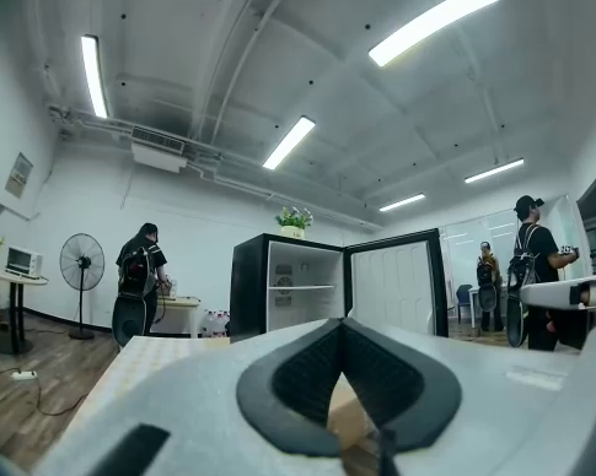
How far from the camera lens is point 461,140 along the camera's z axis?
2.570 metres

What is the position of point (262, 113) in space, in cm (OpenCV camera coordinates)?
(-64.2, -200.7, 269.6)

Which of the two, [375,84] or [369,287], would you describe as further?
[375,84]

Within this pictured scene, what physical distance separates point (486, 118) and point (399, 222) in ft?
11.232

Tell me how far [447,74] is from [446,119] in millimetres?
956

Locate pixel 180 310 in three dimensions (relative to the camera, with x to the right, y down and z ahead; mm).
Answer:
(-2051, 1240, 2922)

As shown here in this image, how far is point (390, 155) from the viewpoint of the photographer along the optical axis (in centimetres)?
343.8

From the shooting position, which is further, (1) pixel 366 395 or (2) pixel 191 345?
(2) pixel 191 345

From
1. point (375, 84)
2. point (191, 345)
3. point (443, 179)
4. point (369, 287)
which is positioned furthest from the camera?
point (443, 179)

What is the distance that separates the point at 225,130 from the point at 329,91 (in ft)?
6.366

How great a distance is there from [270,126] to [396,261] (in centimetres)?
323.9

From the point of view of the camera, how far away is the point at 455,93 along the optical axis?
1.723 metres

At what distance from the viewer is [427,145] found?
2899mm

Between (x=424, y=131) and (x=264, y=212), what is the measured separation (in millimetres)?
3669

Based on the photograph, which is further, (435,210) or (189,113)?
(435,210)

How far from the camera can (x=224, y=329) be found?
319.1 centimetres

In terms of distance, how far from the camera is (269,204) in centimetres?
421.2

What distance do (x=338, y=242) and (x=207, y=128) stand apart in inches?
151.92

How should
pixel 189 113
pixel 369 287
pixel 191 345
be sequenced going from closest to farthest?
pixel 369 287
pixel 191 345
pixel 189 113

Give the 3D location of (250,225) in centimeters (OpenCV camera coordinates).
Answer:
(-100.3, -26.5, 389.0)

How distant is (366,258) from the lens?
725 mm

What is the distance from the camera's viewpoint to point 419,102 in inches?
82.24

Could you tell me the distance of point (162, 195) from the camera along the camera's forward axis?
3.110 m
